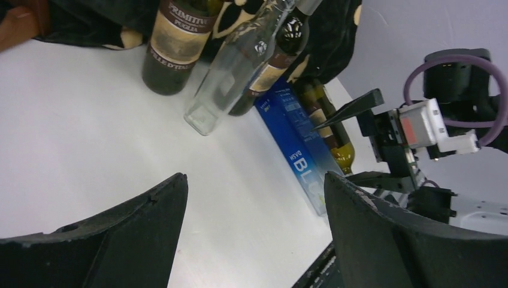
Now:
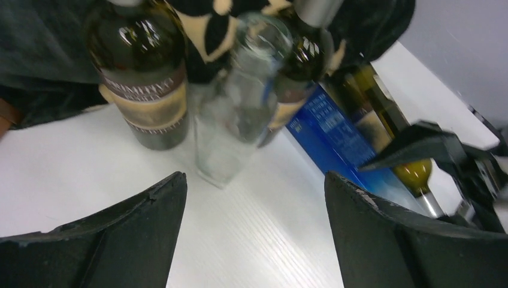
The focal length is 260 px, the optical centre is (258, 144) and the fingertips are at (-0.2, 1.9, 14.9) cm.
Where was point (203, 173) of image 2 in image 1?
[192, 118]
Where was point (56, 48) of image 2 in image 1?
out of view
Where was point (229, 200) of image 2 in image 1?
[208, 147]
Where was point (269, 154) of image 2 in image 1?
[238, 124]
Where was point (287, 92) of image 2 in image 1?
[277, 54]
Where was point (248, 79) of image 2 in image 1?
[277, 9]
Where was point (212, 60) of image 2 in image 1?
[219, 37]
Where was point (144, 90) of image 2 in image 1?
[191, 20]
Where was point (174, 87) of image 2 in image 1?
[205, 30]
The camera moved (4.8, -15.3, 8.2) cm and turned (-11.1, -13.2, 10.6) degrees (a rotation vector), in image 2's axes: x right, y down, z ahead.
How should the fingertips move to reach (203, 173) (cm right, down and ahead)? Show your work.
Match in image 1: (192, 118)
Lens distortion: small
Corrected for the turn = (192, 118) rotated by (11.1, 13.2, -10.6) degrees = (244, 75)
Shift in y = 75 - 173 = -98 px
Pixels from centre = 75 - 144 = -69 px
Depth = (focal length × move down - pixels from centre × move ahead) / shift = (260 × (-15.3) - (-69) × 8.2) / (-98) = (-3978 - (-565.8)) / (-98) = -3412.2 / (-98) = 34.8 cm
Right of the camera = (x - centre x) × depth / focal length = (203 - 258) × 34.8 / 260 = -7.4 cm
Down from the camera = (y - centre y) × depth / focal length = (173 - 144) × 34.8 / 260 = 3.9 cm
Offset = (right, down, depth) - fingertips = (-7.4, 3.9, 34.8) - (-0.2, 1.9, 14.9) = (-7.2, 2.0, 19.9) cm
Between the fingers? no
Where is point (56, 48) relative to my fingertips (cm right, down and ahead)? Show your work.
Match in image 1: out of view, so can't triangulate
Depth ≈ 25.7 cm
Right of the camera ≈ -20.2 cm
Down from the camera ≈ -9.6 cm
Offset = (right, down, depth) - fingertips = (-20.2, -9.6, 25.7) - (-0.2, 1.9, 14.9) = (-20.0, -11.5, 10.8) cm
Between the fingers? no
